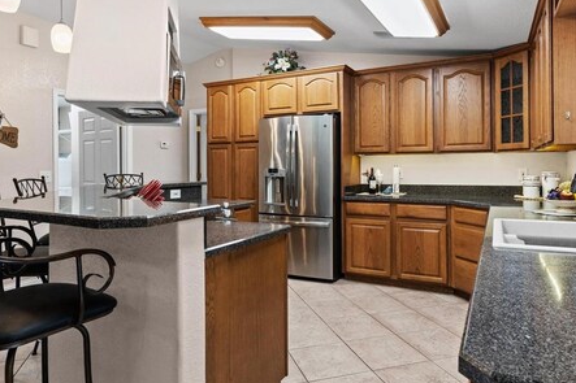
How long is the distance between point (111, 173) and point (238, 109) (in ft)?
6.12

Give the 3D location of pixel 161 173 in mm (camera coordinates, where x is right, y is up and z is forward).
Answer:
(-1735, 259, 5737)

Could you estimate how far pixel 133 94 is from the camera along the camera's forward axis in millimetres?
2441

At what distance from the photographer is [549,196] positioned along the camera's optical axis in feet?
8.70

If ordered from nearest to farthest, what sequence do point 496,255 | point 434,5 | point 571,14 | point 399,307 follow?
point 496,255 < point 571,14 < point 434,5 < point 399,307

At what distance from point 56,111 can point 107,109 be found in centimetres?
221

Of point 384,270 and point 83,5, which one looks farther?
point 384,270

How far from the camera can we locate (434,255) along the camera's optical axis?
3921 mm

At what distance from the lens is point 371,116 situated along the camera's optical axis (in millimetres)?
4418

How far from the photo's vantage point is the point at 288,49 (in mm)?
4920

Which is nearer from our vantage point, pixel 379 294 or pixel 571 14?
pixel 571 14

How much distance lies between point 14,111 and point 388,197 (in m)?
3.79

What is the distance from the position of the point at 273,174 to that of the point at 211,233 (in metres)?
2.59

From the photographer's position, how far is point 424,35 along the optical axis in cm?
354

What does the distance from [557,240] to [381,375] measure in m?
1.19

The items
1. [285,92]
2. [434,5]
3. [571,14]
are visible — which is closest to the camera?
[571,14]

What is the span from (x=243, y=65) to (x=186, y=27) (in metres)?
1.02

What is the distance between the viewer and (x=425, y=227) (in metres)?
3.96

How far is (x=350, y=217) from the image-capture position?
433cm

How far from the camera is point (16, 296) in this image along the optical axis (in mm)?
1453

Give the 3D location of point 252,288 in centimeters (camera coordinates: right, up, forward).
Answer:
(-16, -43, 190)

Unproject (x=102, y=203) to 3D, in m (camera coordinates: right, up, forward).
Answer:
(-0.77, -0.05, 1.74)

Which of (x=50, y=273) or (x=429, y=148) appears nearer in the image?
(x=50, y=273)
